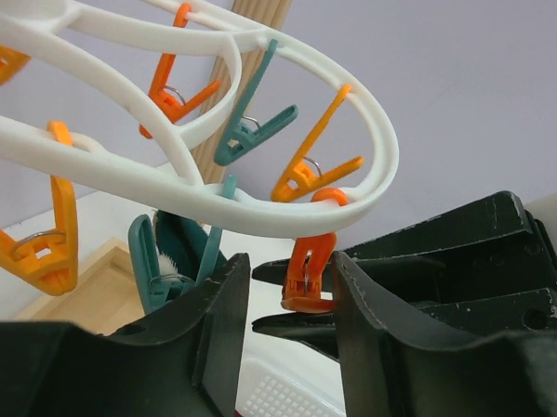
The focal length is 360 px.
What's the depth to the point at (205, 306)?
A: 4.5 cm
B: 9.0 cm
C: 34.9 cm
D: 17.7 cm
B

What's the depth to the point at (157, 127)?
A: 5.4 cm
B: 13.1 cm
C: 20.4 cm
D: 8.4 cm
B

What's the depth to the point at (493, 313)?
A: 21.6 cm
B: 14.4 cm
B

